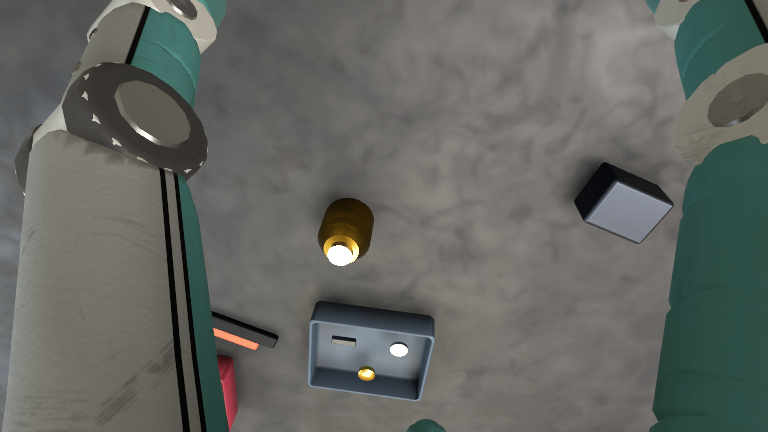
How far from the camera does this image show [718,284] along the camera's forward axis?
0.150 ft

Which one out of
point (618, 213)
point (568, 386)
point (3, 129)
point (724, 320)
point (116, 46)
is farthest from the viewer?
point (568, 386)

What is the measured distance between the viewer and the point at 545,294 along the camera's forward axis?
40.4cm

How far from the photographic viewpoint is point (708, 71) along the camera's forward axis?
2.50 inches

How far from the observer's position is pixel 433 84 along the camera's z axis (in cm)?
31.7

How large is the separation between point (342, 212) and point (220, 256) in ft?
0.435

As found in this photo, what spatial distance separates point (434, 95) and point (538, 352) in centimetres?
26.6

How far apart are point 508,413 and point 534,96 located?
0.337 m

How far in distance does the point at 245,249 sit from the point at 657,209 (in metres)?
0.318

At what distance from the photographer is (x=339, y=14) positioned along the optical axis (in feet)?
0.978

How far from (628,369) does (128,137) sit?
491 millimetres

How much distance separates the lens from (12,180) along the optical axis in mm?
386

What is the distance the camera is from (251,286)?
0.426 m

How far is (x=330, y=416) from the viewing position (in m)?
0.519

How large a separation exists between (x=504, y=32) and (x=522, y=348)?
0.285 m

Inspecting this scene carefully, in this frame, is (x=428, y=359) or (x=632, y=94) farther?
(x=428, y=359)

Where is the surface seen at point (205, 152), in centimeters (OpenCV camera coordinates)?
(-2.6, -0.9, 6.8)

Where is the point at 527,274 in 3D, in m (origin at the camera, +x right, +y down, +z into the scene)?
(0.120, 0.049, 0.394)

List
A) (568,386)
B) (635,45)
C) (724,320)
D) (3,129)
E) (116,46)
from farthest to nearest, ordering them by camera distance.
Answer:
(568,386)
(3,129)
(635,45)
(116,46)
(724,320)

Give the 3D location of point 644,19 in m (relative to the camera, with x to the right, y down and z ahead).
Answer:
(0.158, -0.119, 0.285)

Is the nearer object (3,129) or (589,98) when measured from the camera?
(589,98)

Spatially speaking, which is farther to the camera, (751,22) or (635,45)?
(635,45)

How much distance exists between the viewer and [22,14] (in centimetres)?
31.4
